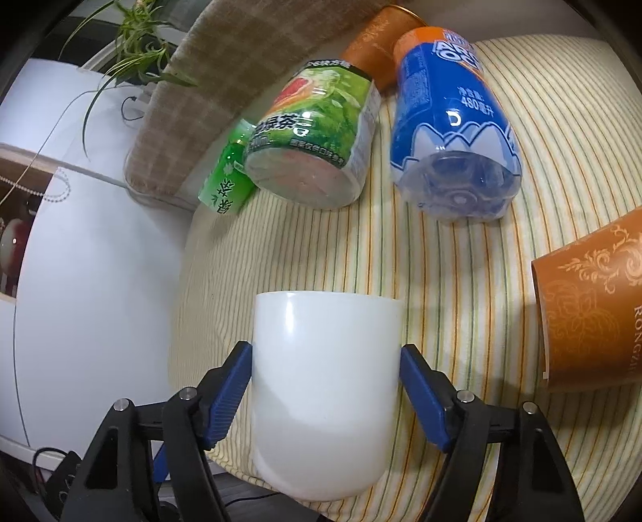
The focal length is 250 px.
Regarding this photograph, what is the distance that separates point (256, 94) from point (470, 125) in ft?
0.94

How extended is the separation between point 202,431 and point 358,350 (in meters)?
0.06

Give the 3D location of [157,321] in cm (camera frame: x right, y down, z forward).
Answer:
(-35.5, 9.2, 43.9)

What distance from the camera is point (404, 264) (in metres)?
0.14

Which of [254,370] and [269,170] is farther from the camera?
[269,170]

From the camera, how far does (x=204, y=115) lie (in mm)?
266

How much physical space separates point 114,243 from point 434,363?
1.899ft

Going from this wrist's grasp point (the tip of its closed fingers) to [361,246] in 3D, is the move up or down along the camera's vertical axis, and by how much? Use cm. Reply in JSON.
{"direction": "up", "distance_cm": 5.9}

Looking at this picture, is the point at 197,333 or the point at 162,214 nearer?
the point at 197,333

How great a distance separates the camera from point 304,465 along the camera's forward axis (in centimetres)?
8.2

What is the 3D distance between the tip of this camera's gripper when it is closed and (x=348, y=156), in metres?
0.11

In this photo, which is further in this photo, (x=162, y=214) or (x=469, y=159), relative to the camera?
(x=162, y=214)

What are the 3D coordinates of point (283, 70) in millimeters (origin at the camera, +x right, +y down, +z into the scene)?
(-46, -245, 211)

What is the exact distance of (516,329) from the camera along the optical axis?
92 mm

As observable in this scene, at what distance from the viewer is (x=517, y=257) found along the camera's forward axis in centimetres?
9.8

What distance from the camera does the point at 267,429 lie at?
0.301ft

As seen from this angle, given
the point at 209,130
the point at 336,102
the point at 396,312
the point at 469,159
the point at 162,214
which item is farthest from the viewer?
the point at 162,214

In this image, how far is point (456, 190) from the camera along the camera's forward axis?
3.56 inches

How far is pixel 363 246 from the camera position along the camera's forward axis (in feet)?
0.55

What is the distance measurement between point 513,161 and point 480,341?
0.09 metres

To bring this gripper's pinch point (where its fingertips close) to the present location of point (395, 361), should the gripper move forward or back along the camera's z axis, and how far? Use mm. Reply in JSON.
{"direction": "back", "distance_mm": 27}

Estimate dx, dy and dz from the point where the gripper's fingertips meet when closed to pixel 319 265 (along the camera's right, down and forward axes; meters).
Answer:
(-0.004, -0.047, 0.061)

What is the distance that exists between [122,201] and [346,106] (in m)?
0.54

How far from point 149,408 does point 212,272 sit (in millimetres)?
282

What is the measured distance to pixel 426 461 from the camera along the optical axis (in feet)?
0.33

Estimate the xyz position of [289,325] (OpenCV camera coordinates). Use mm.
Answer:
(-13, 18, 93)

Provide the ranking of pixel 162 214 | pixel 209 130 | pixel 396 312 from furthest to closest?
1. pixel 162 214
2. pixel 209 130
3. pixel 396 312
